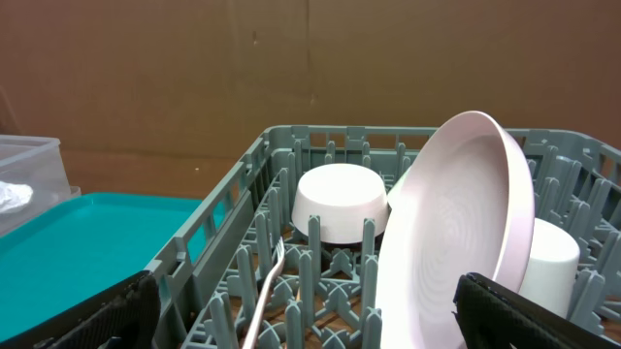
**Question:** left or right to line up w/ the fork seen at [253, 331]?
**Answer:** left

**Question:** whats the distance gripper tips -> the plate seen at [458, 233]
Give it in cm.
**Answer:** 18.4

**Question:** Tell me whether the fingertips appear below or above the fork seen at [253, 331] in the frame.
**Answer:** above

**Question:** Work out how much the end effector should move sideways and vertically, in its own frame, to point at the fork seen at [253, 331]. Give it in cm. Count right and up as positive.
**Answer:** -4.3, -14.6

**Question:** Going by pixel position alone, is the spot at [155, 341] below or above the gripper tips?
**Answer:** below

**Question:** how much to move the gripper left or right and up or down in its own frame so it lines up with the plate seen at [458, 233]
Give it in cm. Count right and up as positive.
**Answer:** 11.4, -6.9

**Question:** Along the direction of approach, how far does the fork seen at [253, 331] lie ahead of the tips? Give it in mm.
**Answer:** 102

